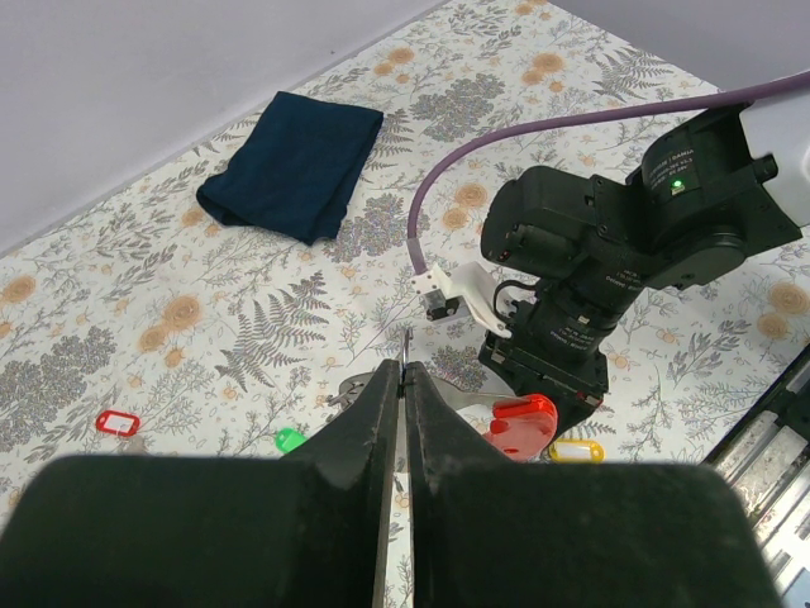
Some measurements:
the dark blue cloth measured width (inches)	5.9
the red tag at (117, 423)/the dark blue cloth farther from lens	dark blue cloth
